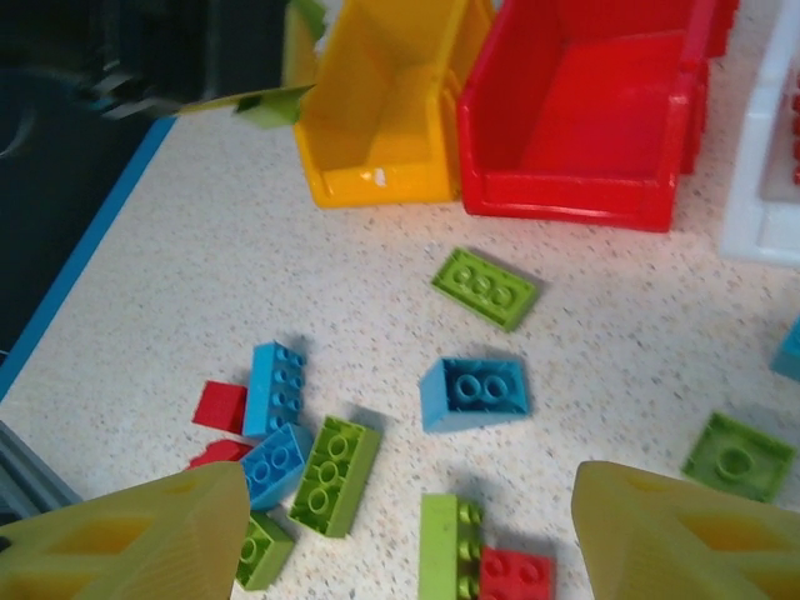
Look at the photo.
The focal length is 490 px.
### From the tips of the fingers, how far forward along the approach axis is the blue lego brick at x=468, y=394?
15.1 cm

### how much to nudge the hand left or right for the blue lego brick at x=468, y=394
3.4 cm right

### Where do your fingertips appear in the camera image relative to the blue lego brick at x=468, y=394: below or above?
below

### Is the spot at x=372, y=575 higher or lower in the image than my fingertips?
lower

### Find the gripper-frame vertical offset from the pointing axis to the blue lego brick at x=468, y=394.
9.0 cm down

